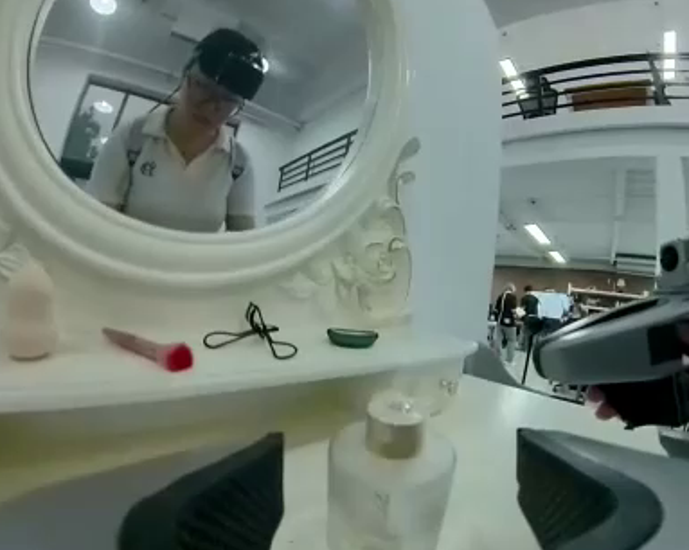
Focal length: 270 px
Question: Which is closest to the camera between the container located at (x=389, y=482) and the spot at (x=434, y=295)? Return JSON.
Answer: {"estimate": "container located at (x=389, y=482)"}

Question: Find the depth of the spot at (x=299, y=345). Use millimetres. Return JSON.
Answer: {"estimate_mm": 253}

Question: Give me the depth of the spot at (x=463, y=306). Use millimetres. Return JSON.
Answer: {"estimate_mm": 633}

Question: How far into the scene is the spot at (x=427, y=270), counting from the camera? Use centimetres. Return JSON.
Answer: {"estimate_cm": 49.8}

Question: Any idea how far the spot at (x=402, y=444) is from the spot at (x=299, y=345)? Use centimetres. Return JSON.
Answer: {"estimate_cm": 16.0}

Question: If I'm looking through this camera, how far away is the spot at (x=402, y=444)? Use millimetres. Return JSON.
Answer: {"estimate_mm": 107}

